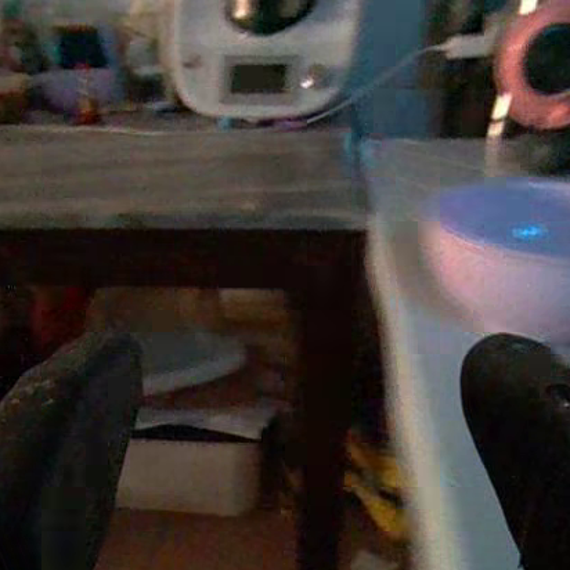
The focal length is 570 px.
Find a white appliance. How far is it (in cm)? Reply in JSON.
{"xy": [245, 58], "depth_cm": 79.6}
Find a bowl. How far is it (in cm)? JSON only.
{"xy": [556, 262], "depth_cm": 24.8}
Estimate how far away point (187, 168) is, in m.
0.632
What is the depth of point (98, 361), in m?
0.083
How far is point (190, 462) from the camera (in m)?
0.942
